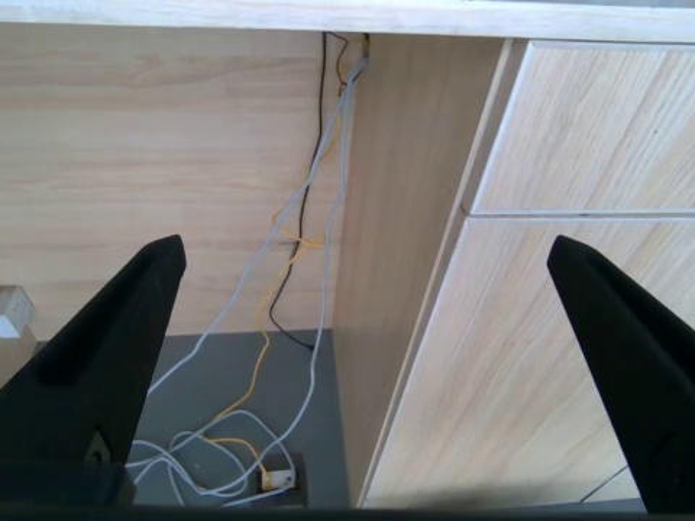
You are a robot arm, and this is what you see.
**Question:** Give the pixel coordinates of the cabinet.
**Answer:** 624,130

